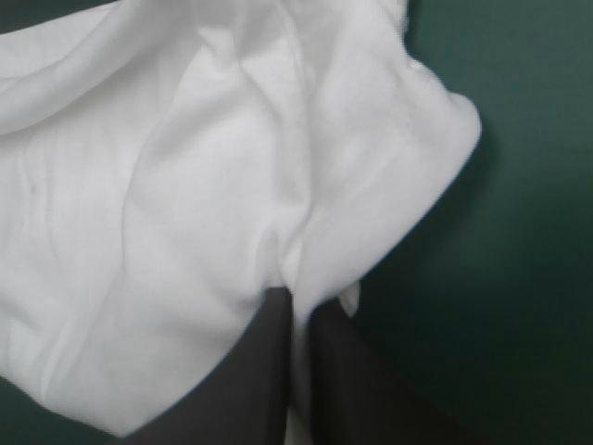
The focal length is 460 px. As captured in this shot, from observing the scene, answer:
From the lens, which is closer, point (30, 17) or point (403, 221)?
point (403, 221)

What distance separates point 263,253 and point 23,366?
0.121m

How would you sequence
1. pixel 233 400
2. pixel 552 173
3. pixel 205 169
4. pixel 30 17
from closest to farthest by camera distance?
pixel 233 400, pixel 552 173, pixel 205 169, pixel 30 17

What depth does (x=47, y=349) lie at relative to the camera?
0.583 ft

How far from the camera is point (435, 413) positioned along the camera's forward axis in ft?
0.223

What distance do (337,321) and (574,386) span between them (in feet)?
0.188

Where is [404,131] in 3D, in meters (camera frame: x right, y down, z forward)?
(0.028, -0.018, 0.118)

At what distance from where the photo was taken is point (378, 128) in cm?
12.0

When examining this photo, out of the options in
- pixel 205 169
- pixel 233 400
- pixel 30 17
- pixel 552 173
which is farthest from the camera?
pixel 30 17

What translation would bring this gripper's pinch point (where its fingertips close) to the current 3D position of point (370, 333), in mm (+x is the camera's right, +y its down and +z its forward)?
(20, 5, 7)

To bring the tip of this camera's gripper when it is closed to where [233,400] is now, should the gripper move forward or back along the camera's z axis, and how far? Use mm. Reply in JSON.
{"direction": "back", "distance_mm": 53}

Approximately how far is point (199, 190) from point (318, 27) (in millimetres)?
61

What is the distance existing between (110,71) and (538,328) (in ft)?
0.536

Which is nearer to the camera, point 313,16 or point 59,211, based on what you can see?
point 313,16

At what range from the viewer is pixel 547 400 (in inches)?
4.26

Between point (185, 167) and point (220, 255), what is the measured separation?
0.032 m

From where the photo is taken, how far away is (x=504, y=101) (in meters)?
0.112

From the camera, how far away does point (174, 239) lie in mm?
144

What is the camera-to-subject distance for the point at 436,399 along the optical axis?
0.121 m

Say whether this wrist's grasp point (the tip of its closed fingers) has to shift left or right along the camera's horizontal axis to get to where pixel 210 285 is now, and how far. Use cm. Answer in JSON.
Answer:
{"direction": "left", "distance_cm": 2.6}

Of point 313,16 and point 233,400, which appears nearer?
point 233,400

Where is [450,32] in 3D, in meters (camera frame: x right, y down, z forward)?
(0.040, -0.043, 0.119)

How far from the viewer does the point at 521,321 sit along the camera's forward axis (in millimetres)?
111

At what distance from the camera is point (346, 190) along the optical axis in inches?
4.78

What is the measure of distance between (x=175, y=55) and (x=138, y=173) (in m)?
0.045

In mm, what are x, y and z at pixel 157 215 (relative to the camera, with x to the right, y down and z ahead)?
(-45, 5, 149)

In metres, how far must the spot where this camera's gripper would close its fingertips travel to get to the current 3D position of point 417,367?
0.034
